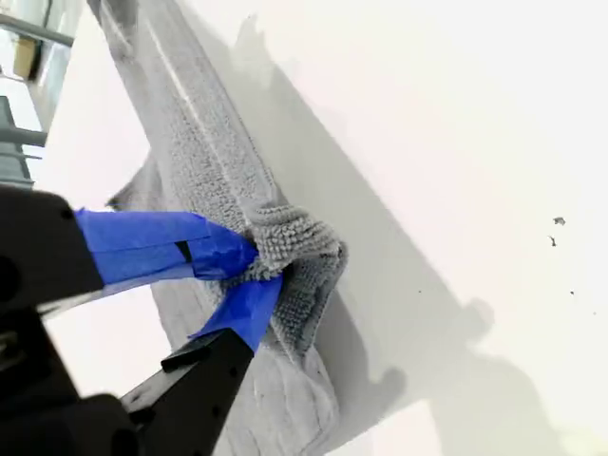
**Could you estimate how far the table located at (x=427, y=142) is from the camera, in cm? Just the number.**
16.9

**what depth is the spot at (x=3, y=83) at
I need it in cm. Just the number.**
264.9

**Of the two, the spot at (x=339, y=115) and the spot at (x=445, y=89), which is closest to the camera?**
spot at (x=445, y=89)

